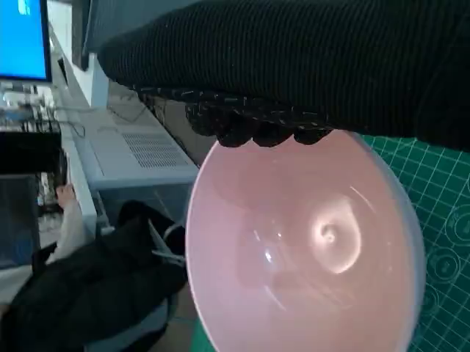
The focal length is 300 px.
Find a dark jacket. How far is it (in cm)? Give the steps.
Position in the image: (90, 295)
Opposite edges: (65, 258), (107, 336)
Apparent size = √((107 − 65)² + (336 − 258)²) = 89 px
Real size ≈ 30.1 cm
Depth = focal length × real size ÷ apparent size = 300 × 30.1 ÷ 89 = 101.5 cm
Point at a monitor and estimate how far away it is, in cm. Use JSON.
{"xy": [25, 50], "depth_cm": 89.1}
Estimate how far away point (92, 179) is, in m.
1.41
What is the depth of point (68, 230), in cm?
111.9
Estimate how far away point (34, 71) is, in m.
0.91
